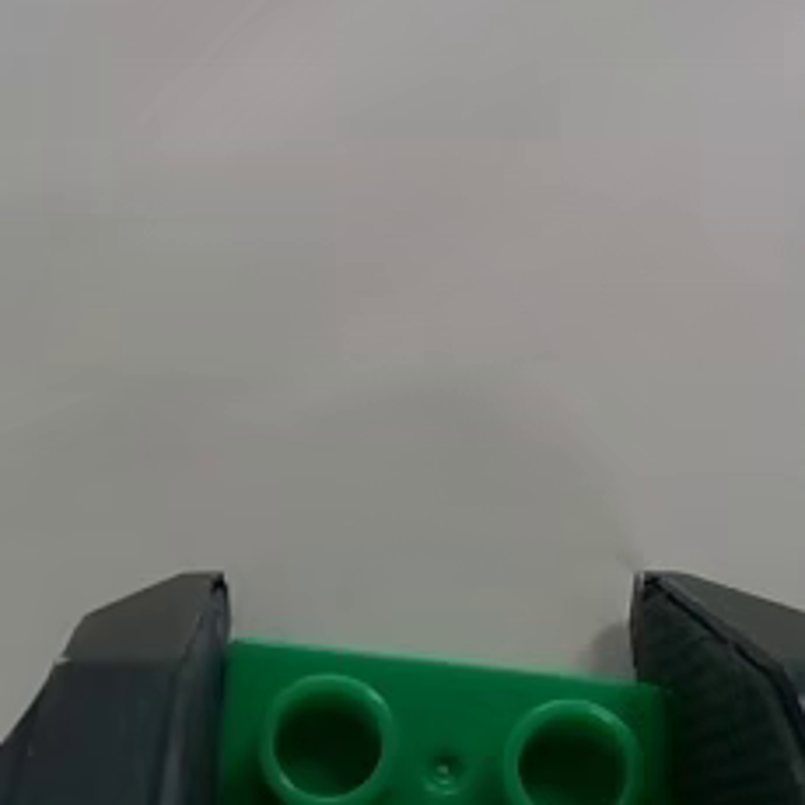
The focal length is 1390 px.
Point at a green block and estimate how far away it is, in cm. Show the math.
Pixel: (512, 785)
Opposite edges: (223, 755), (665, 804)
Size in the image = √((665 − 223)² + (804 − 755)²) = 445 px
True size ≈ 3.1 cm
Depth = focal length × true size / size in the image = 1390 × 3.1 / 445 = 9.7 cm
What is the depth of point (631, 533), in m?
0.111
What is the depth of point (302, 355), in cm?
12.1
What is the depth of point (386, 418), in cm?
11.8
